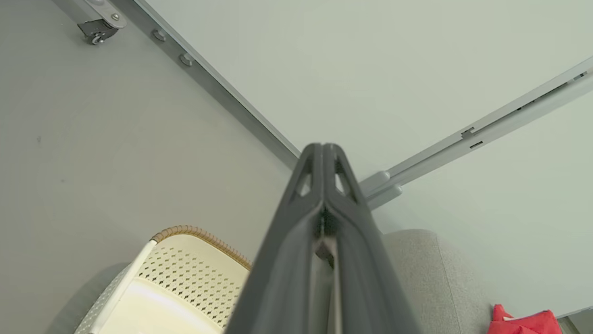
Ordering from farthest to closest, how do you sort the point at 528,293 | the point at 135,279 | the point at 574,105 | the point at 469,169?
the point at 528,293 → the point at 469,169 → the point at 574,105 → the point at 135,279

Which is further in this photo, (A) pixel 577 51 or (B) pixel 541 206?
(B) pixel 541 206

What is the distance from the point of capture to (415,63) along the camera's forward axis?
2.424ft

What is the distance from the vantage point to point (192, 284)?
1.817 ft

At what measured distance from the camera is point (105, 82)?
2.163 feet

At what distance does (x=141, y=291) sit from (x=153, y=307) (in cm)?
3.1

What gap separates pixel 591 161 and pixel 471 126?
351mm

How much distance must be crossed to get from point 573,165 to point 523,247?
341mm

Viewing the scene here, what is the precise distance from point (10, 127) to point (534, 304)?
163.3 centimetres

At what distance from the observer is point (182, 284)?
1.814 ft

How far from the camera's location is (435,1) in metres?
0.65

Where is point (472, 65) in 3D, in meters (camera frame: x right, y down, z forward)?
(0.408, -0.233, 0.724)

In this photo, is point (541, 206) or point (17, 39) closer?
point (17, 39)

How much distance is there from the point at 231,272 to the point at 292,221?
0.49 metres

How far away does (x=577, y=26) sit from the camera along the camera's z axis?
0.64m

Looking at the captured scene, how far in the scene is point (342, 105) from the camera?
83.4cm

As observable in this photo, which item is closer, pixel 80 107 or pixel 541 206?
pixel 80 107

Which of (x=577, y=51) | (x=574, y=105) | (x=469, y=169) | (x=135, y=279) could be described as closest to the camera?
(x=135, y=279)

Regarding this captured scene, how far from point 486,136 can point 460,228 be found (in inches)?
13.73

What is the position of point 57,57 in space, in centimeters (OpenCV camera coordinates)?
(-44.4, -20.2, 60.4)

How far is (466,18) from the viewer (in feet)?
2.17

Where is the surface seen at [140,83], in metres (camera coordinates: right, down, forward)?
(-0.344, -0.184, 0.726)

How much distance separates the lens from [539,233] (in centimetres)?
100.9
